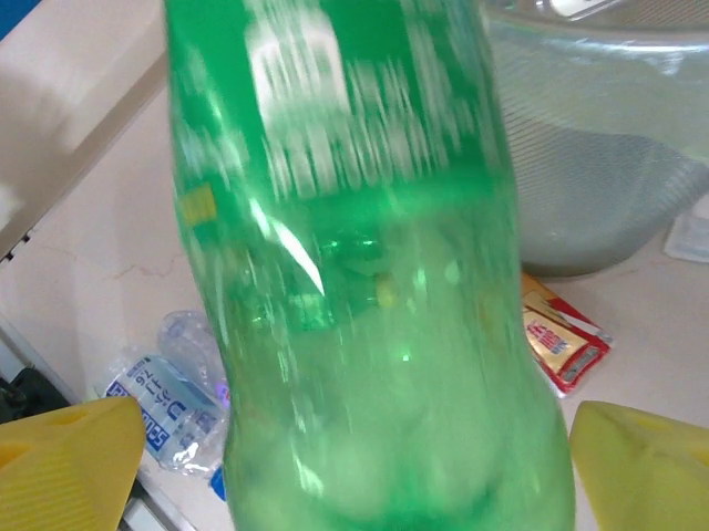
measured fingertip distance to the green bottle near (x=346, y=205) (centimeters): 5.1
